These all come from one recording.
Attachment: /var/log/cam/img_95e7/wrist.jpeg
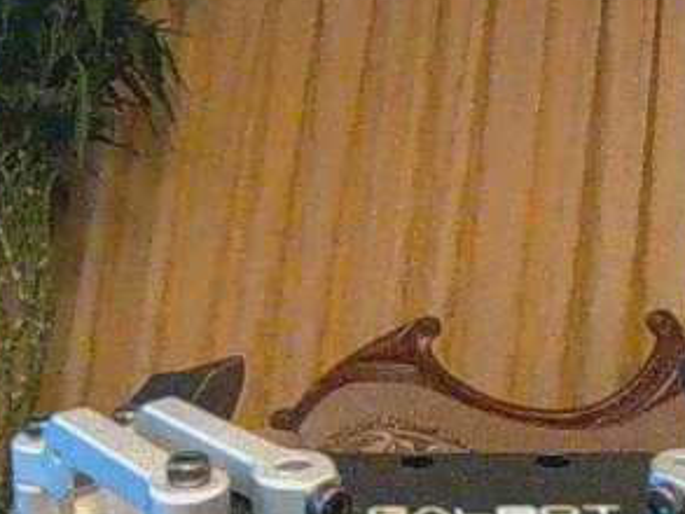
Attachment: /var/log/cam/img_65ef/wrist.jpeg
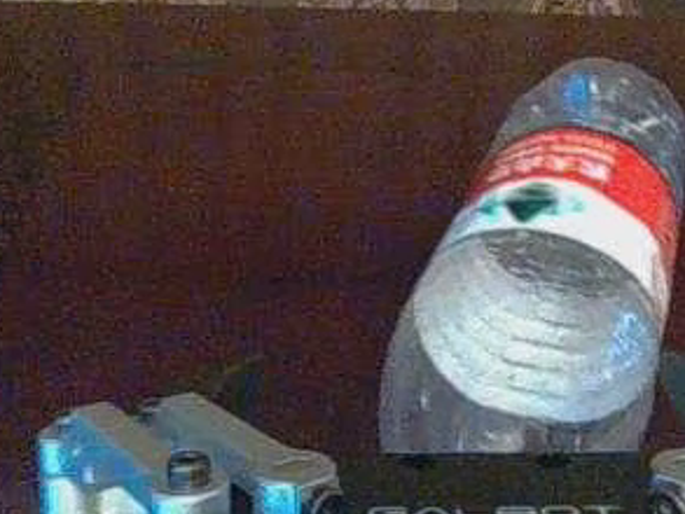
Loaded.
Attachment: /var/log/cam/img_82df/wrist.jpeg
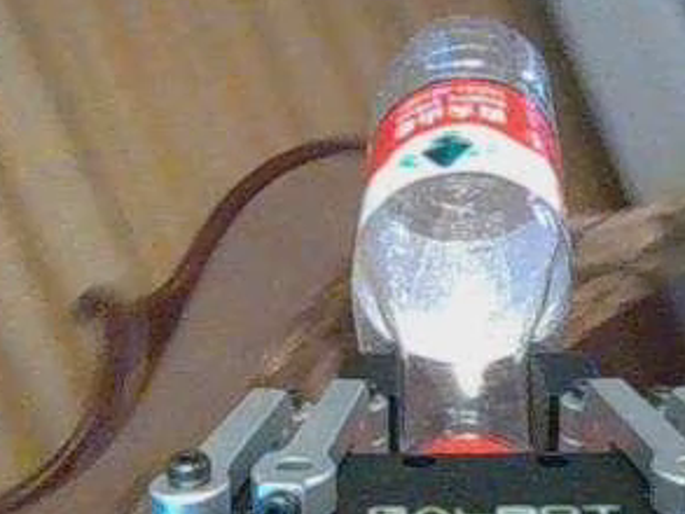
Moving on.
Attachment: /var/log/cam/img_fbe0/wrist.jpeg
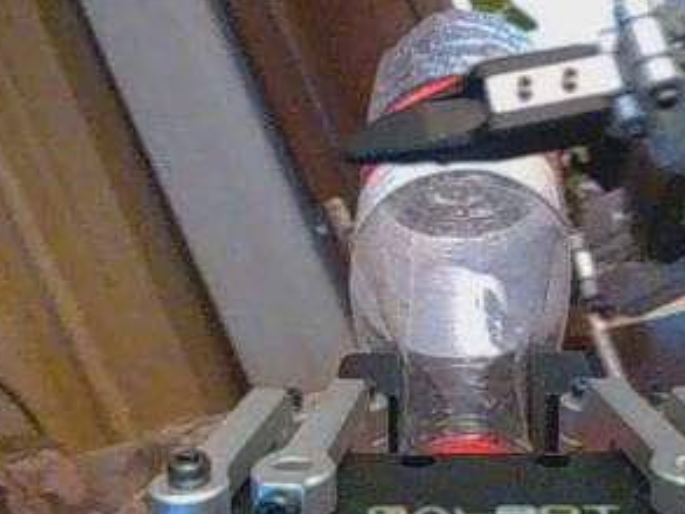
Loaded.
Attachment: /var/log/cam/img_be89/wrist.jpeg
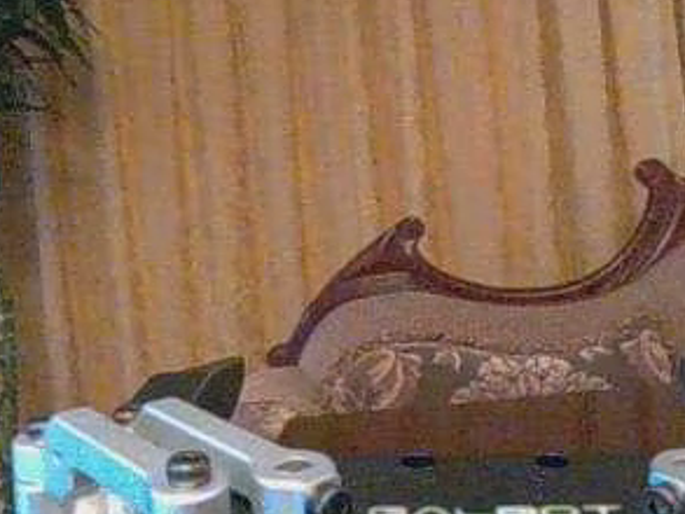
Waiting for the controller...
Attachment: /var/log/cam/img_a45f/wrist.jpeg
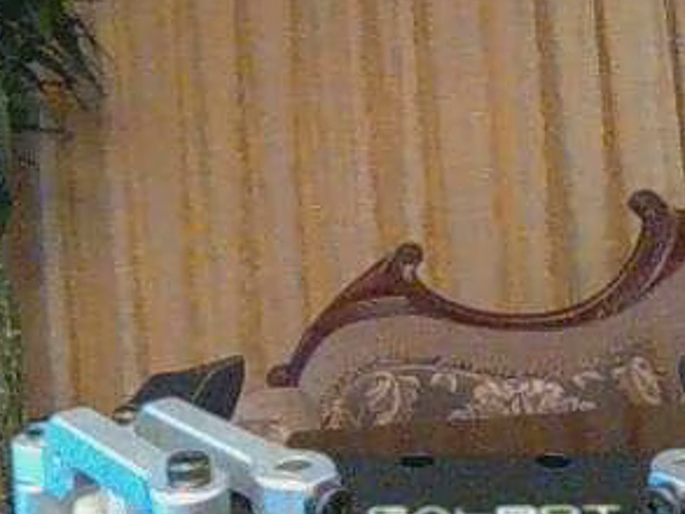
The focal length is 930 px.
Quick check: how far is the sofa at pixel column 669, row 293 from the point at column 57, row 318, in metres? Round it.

roughly 1.7 m

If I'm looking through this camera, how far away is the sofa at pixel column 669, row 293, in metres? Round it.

It's about 2.1 m away.

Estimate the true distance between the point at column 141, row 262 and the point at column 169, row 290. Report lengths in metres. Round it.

0.1 m or so.

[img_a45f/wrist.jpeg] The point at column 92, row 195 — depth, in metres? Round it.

It's about 2.7 m away.

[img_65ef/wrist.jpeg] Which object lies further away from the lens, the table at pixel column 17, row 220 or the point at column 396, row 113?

It would be the point at column 396, row 113.

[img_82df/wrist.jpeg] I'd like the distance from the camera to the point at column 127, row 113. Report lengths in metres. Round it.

2.1 m from the camera.

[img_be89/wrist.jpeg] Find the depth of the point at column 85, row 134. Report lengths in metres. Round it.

Close to 2.7 m.

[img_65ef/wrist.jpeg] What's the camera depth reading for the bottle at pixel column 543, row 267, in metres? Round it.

I'd estimate 0.2 m.

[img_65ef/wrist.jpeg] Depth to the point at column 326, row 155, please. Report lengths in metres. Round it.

The camera is 0.4 m from the point at column 326, row 155.

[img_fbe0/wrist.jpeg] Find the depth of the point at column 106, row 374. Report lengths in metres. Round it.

It's about 2.8 m away.

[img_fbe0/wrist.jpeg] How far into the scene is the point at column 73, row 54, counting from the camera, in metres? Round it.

That's 3.1 m.

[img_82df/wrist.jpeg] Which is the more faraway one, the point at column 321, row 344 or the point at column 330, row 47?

The point at column 330, row 47 is the more distant one.

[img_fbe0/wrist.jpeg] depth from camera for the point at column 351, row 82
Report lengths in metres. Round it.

Approximately 2.5 m.

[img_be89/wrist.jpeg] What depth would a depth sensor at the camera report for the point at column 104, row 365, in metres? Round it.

That's 2.7 m.

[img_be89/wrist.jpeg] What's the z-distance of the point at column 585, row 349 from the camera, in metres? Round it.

The point at column 585, row 349 sits about 1.9 m away.

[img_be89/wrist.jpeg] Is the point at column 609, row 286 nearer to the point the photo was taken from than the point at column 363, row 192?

Yes

